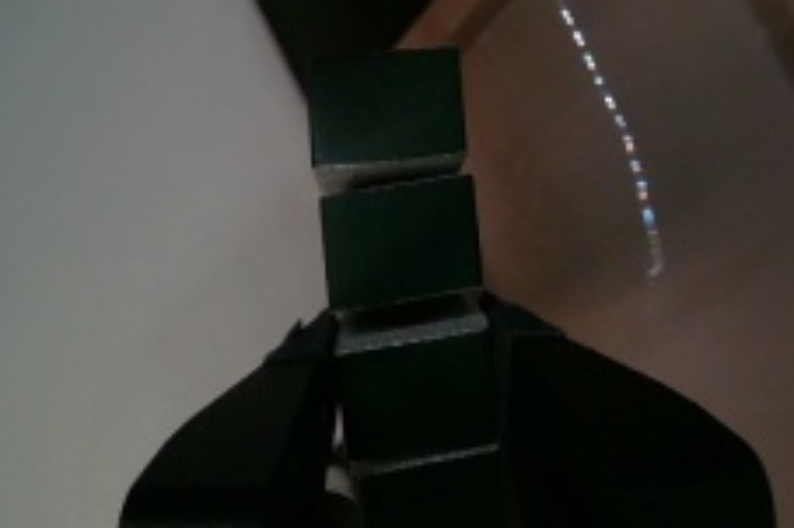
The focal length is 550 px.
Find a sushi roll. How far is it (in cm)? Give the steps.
Position in the image: (400, 239)
Edges: (336, 317), (478, 301)
Size in the image = sqrt((478 - 336)**2 + (317 - 301)**2) = 143 px
Actual size ~ 3.3 cm
Distance from the camera = focal length * actual size / size in the image = 550 * 3.3 / 143 = 12.7 cm
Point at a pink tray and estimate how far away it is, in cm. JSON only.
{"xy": [652, 99], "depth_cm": 20.7}
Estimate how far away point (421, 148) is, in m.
0.119
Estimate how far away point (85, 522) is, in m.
0.283
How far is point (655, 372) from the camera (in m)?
0.211
